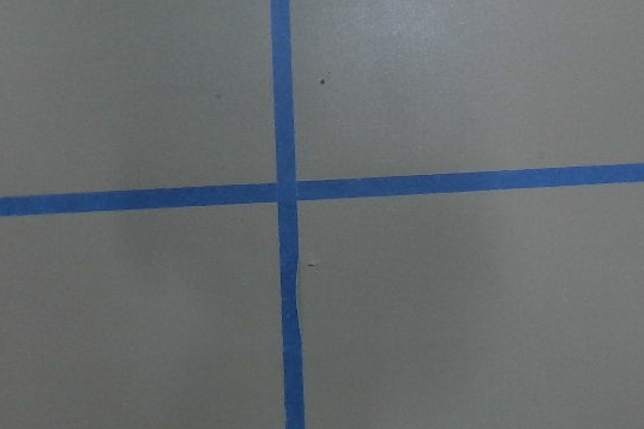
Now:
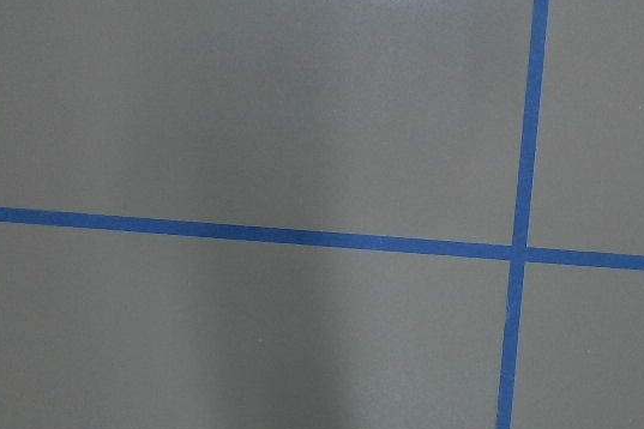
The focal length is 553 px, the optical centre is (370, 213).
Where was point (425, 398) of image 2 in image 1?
out of view
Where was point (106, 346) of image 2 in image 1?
[539, 343]
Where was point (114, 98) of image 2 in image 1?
[507, 26]
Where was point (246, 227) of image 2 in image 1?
out of view
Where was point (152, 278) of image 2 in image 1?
[587, 243]
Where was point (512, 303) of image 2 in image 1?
out of view
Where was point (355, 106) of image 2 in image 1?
out of view
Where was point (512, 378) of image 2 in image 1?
out of view
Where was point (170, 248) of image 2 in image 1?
[604, 202]
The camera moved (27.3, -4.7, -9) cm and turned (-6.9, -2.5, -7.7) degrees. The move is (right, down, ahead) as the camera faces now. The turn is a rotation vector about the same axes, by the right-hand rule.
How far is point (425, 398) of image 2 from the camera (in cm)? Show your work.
Match in image 1: out of view, so can't triangulate
Estimated depth ~ 37.6 cm
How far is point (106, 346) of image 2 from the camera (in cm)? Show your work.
Match in image 1: (539, 343)
Lens distortion: small
Corrected for the turn = (539, 343) rotated by (6.9, 2.5, 7.7) degrees = (547, 298)
Parallax in x = 547 - 106 = 441 px
Pixels from centre = 547 - 370 = 177 px
Depth = (focal length * move right - pixels from centre * move ahead) / parallax = (553 * 27.3 - 177 * (-9)) / 441 = (15096.9 - (-1593)) / 441 = 16689.9 / 441 = 37.8 cm
